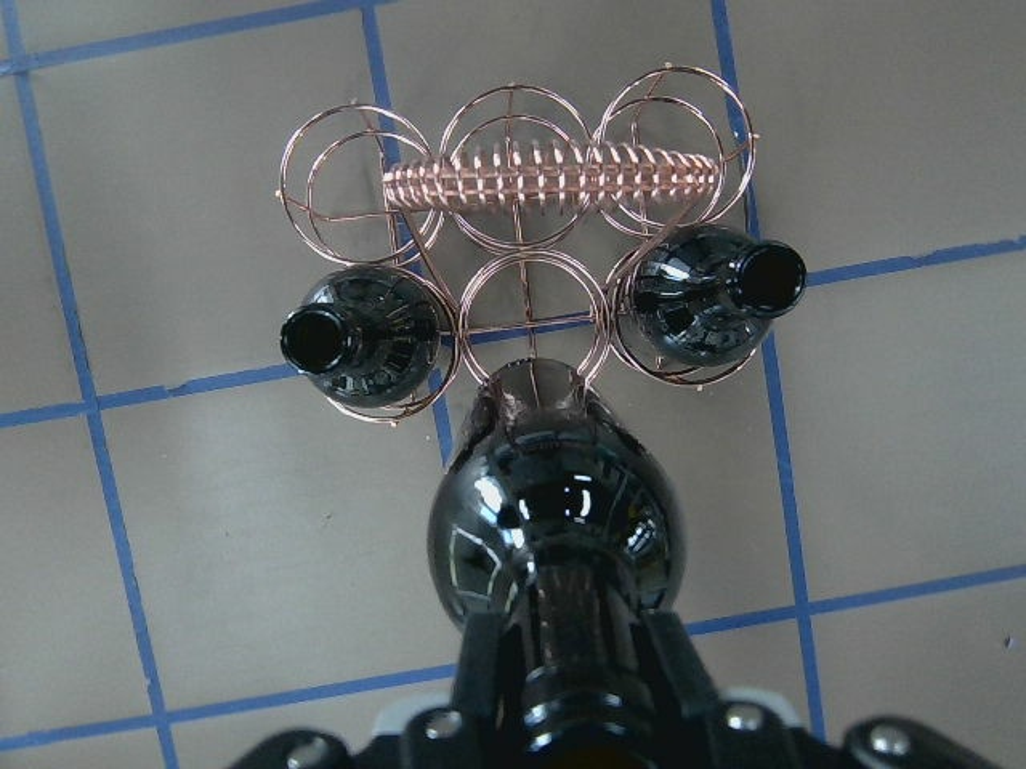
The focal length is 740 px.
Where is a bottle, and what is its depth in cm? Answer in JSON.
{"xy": [361, 337], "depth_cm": 28.8}
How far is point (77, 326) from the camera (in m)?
0.521
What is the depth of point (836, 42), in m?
0.508
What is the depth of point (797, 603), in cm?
54.8
